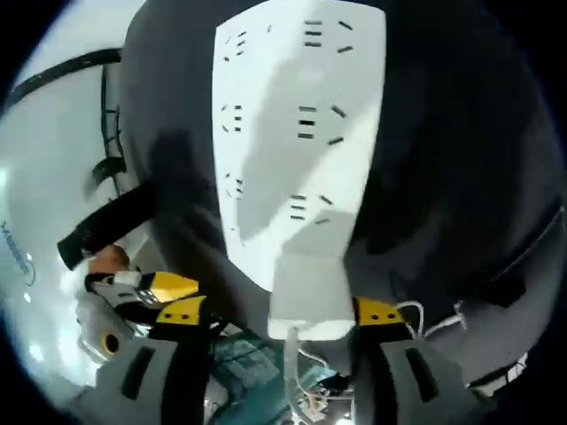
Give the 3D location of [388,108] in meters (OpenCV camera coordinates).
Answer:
(0.062, -0.060, 0.084)

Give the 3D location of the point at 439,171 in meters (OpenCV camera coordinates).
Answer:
(0.097, -0.025, 0.083)

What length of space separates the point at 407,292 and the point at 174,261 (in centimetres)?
43.0

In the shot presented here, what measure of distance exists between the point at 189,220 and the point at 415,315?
0.988ft

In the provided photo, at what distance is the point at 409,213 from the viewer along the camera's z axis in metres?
0.105

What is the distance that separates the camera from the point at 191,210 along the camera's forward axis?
0.224 meters

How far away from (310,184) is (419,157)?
70mm

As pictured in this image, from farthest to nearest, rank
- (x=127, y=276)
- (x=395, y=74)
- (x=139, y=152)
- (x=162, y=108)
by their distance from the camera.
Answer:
1. (x=139, y=152)
2. (x=162, y=108)
3. (x=127, y=276)
4. (x=395, y=74)

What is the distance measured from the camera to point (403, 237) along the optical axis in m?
0.114

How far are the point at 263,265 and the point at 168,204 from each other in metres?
0.202

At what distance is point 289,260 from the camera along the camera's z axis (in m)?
0.114

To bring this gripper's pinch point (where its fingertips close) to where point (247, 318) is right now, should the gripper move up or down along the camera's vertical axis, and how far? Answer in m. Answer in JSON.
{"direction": "down", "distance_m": 0.145}

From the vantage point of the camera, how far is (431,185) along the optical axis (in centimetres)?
9.0

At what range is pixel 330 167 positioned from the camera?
0.293 ft

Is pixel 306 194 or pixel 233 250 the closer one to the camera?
pixel 306 194

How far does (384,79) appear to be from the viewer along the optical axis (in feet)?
0.251

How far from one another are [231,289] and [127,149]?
1.138 ft

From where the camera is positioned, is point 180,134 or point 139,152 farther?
point 139,152

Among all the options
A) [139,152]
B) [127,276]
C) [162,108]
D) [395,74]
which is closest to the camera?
[395,74]

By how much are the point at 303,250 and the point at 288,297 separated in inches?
1.45

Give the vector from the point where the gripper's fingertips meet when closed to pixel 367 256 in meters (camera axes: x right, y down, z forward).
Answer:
(0.056, -0.019, 0.008)

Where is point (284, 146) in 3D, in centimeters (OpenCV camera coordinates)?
(0.1, -3.3, 9.2)

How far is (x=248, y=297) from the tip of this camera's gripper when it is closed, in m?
0.163

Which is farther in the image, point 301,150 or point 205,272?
point 205,272

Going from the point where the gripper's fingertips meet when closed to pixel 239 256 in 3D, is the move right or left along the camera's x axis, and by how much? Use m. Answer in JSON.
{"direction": "left", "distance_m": 0.048}

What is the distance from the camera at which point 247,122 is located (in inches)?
3.74

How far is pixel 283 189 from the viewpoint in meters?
0.104
